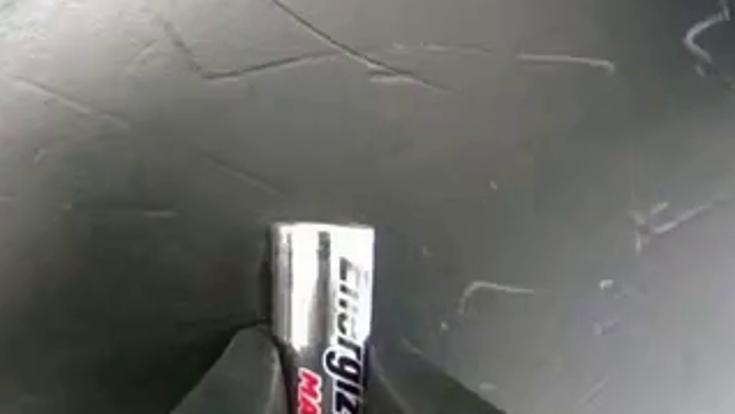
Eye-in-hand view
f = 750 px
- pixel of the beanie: not in frame
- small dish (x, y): no small dish visible
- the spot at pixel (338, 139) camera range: 98 mm
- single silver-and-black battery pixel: (322, 373)
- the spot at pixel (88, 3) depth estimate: 86 mm
